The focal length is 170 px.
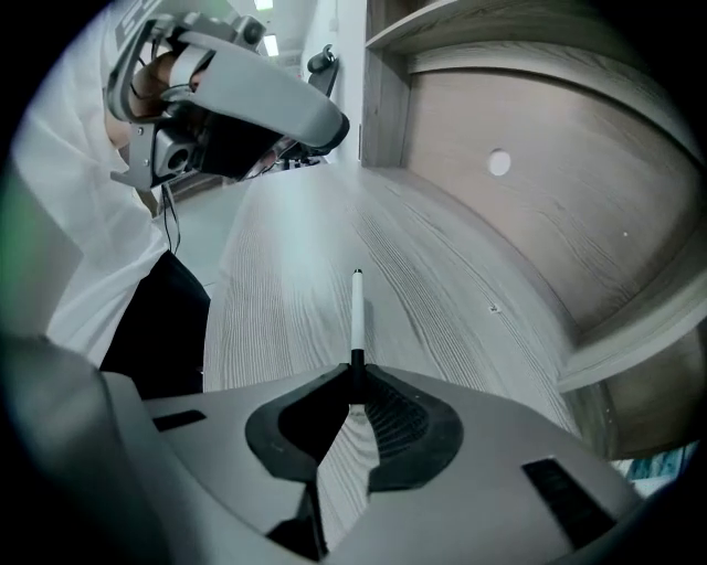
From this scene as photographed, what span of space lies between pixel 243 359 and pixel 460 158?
484 mm

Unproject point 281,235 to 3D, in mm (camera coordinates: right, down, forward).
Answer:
(-109, -69, 226)

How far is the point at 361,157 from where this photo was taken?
41.0 centimetres

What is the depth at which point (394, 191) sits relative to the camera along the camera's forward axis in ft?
1.057

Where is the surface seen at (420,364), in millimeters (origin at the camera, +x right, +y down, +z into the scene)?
(53, 67, 124)

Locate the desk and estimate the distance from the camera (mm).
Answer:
[276, 288], 169 mm

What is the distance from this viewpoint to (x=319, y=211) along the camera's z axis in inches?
10.51

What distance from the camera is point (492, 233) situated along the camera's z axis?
0.798 feet

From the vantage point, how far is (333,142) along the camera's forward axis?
0.239 ft

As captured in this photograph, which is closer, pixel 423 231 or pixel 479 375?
pixel 479 375

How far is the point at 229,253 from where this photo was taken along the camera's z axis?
0.205 metres

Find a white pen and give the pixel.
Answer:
(357, 309)

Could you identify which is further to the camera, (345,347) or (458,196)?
(458,196)

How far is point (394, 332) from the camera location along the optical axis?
142mm

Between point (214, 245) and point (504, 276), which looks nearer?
point (504, 276)

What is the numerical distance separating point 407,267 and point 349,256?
69mm

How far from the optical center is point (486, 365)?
119 millimetres

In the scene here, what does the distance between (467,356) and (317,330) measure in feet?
0.450

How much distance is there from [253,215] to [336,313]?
257mm
